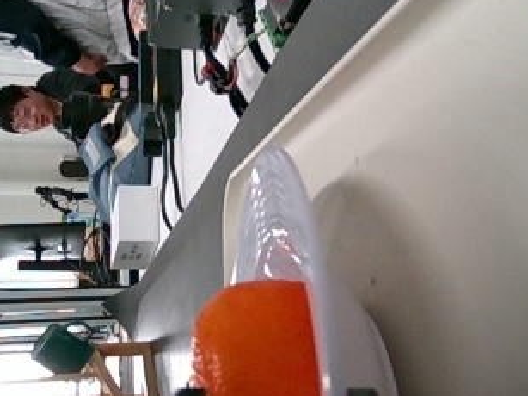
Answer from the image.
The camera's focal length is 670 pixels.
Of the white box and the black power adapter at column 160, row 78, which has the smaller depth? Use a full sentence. Comparing the white box and the black power adapter at column 160, row 78, the smaller distance from the camera belongs to the black power adapter.
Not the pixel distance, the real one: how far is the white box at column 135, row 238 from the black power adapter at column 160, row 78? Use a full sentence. Taking depth into account, the white box at column 135, row 238 and the black power adapter at column 160, row 78 are 0.304 m apart.
